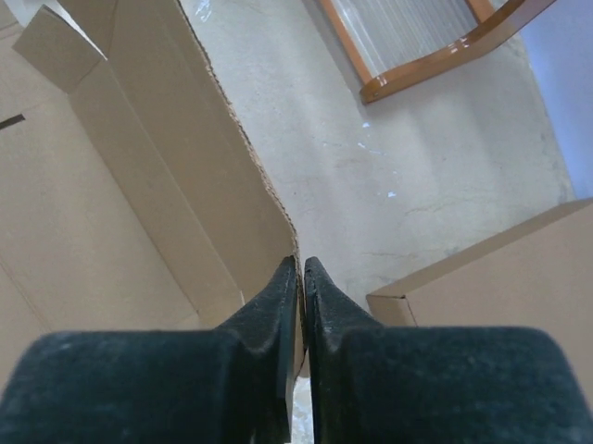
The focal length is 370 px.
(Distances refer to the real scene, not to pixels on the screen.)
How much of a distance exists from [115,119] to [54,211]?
0.09 m

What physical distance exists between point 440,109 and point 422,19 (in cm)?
10.2

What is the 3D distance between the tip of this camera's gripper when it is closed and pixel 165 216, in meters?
0.18

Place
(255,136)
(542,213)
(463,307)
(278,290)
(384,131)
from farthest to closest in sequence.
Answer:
(542,213), (384,131), (255,136), (463,307), (278,290)

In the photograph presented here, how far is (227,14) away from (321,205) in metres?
0.20

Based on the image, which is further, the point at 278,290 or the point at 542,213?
the point at 542,213

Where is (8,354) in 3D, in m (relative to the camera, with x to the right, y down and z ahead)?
(-0.201, 0.088, 0.246)

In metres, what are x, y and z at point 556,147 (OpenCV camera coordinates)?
(0.288, -0.090, 0.408)

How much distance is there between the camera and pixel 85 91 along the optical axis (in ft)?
0.93

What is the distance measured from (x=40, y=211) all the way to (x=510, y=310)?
1.232 feet

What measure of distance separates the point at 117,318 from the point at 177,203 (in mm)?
101

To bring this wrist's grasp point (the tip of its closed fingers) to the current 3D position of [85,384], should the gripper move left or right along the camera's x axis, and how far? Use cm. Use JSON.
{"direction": "left", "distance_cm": 1.8}

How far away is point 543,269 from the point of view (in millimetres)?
302

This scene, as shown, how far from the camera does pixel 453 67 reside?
14.88 inches

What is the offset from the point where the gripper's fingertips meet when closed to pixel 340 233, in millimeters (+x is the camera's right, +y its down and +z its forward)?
(35, -10, 177)

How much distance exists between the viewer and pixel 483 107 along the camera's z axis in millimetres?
390

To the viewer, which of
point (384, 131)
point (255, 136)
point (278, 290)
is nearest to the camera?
point (278, 290)

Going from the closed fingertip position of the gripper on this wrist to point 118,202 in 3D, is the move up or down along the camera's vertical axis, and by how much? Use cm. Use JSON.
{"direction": "up", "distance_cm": 3.6}

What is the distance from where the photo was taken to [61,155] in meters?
0.28

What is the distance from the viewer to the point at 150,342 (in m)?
0.03

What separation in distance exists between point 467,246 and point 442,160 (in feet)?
0.29

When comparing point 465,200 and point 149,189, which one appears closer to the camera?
point 149,189

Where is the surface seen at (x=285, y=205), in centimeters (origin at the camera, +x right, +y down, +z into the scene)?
(-1.5, -1.8, 31.8)

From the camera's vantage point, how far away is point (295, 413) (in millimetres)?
293

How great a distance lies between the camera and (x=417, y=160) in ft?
1.18

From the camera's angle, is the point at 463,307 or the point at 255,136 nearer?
the point at 463,307

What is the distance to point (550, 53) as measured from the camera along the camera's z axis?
410mm
